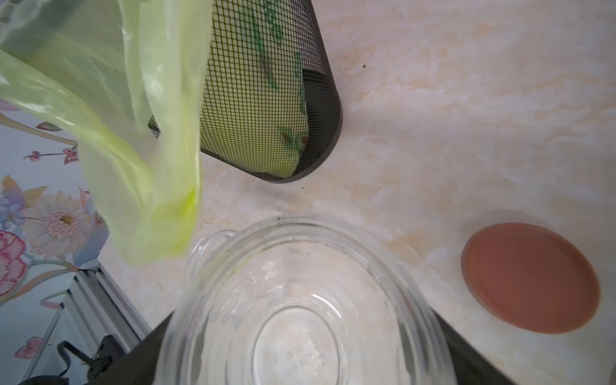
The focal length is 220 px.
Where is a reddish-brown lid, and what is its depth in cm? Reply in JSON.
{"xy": [529, 274], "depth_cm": 18.3}
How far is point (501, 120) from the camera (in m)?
0.239
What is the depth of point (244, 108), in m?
0.185
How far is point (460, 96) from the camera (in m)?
0.264
